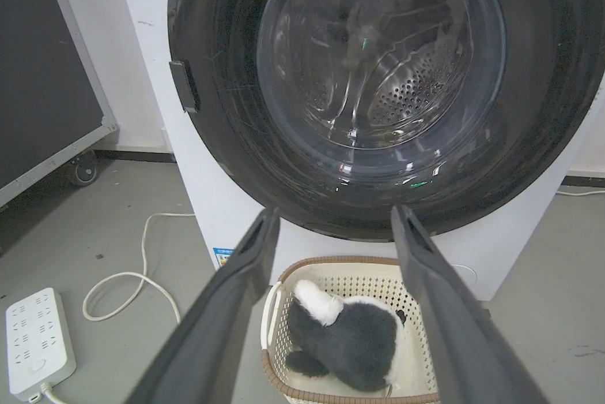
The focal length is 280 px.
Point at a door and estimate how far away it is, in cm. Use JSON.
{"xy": [530, 113], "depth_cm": 32.7}
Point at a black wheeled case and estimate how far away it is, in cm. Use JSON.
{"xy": [34, 85], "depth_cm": 74.3}
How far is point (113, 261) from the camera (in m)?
0.727
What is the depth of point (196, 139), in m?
0.421
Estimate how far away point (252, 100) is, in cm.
38.0
